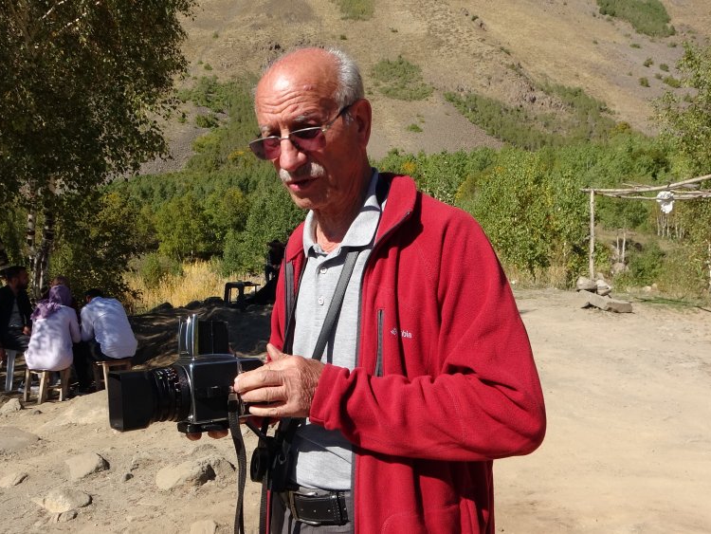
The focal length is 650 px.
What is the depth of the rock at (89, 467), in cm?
474.2
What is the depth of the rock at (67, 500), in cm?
419.1
